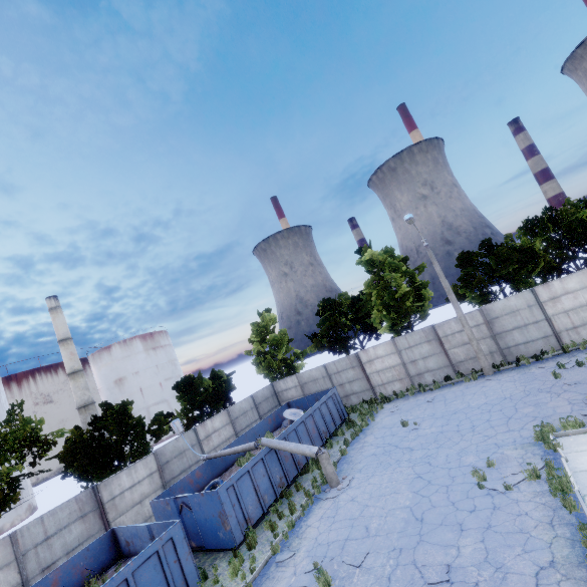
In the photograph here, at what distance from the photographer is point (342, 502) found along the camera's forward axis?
12.0m

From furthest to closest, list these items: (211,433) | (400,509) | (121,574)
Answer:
1. (211,433)
2. (400,509)
3. (121,574)

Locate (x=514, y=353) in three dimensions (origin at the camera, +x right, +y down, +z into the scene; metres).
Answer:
(13.24, 3.64, 19.04)

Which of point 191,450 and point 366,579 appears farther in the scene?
point 191,450

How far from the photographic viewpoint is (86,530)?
46.3ft

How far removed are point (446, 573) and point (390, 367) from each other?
15949 millimetres

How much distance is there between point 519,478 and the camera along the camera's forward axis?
924cm

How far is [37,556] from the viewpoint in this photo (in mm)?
12627

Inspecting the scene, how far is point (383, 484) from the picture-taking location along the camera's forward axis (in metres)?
12.0

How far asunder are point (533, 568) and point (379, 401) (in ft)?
53.0

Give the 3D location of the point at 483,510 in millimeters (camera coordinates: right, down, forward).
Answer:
(5206, 5959, 8668)

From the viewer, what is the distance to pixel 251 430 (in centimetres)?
2014

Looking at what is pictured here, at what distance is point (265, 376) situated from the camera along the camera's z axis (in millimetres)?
29342

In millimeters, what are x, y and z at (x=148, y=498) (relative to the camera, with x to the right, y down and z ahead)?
(-7464, 10550, 16454)

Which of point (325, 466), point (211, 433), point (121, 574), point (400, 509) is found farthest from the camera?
point (211, 433)

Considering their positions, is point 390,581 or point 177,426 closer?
point 390,581

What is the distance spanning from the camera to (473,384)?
1830 centimetres

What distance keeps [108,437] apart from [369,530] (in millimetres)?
17962

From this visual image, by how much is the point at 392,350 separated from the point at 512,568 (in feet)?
53.0

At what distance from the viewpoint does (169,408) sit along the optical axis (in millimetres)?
51626

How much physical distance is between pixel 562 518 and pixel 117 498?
17365 millimetres

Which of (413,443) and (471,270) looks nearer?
(413,443)

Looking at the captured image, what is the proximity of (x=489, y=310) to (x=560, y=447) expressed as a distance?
11289 mm
